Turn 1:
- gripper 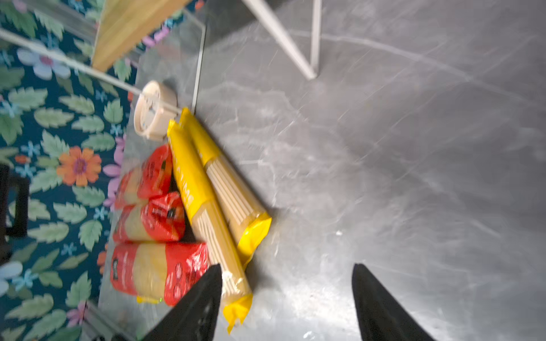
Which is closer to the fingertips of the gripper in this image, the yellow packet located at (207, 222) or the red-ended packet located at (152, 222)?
The yellow packet.
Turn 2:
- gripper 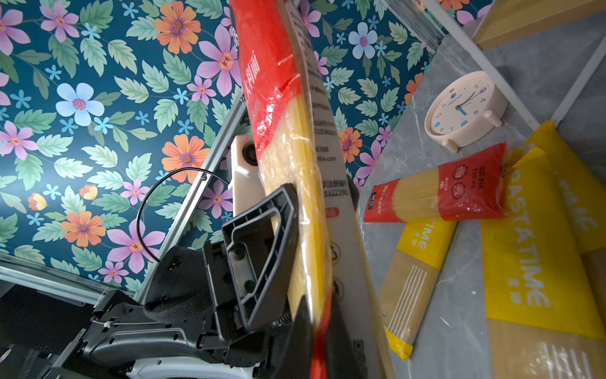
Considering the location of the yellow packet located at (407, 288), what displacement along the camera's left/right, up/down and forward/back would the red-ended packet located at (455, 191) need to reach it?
4.8 centimeters left; 13.9 centimeters down; 3.8 centimeters forward.
